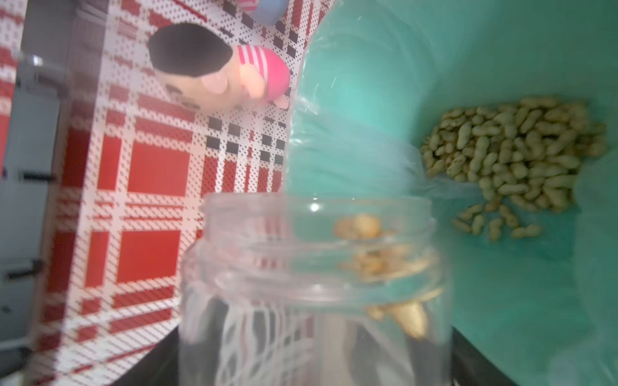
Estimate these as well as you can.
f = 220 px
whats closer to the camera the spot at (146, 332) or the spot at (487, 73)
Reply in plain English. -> Between the spot at (146, 332) and the spot at (487, 73), the one more in the foreground is the spot at (487, 73).
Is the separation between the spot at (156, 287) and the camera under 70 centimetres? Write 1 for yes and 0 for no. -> 1
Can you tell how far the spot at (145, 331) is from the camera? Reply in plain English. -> From where the picture was taken, the spot at (145, 331) is about 31.4 centimetres away.
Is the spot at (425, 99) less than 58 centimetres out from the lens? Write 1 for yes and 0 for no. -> 1
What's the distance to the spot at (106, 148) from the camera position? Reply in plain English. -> From where the picture was taken, the spot at (106, 148) is about 28.0 centimetres away.
